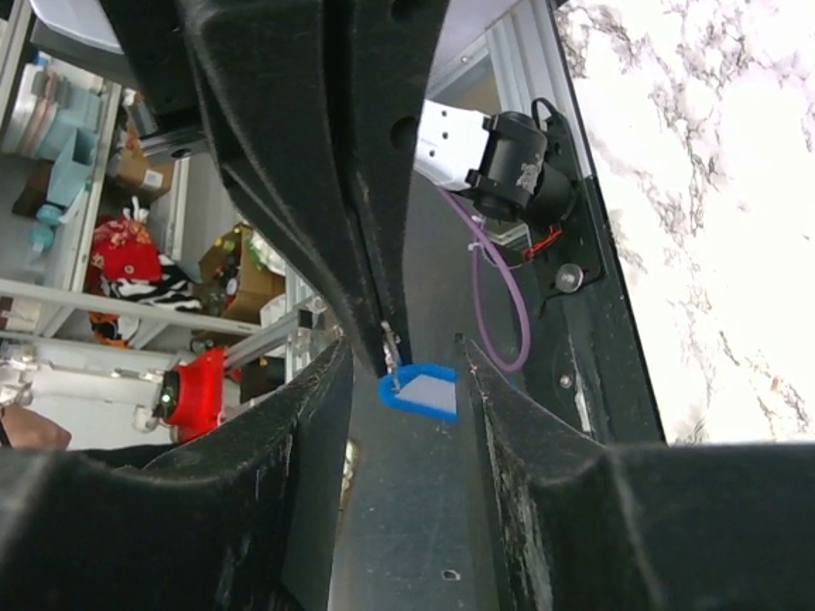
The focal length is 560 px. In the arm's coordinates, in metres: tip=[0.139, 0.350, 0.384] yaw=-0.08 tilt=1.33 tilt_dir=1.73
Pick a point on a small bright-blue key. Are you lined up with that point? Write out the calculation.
Small bright-blue key: pixel (423, 394)
Spot straight below the gripper: (783, 429)
Offset right in the image ≈ -0.015 m
Offset up in the image ≈ -0.008 m (measured in the arm's xy plane; from this camera angle, the point appears above the landing spot)
Image right, in the arm's axes = (cos(yaw), sin(yaw)) = (cos(-0.08), sin(-0.08)) = (0.997, -0.080)
Image up, in the arm's axes = (-sin(yaw), cos(yaw)) = (0.080, 0.997)
Move = offset right * image right + offset up * image up = -0.015 * (0.997, -0.080) + (-0.008) * (0.080, 0.997) = (-0.016, -0.007) m
Goal = tip + move = (0.139, 0.350) + (-0.016, -0.007) = (0.123, 0.343) m
Length of the move = sqrt((-0.016)^2 + (-0.007)^2) = 0.017 m
Lined up (within 0.02 m)? 0.017 < 0.02, so yes
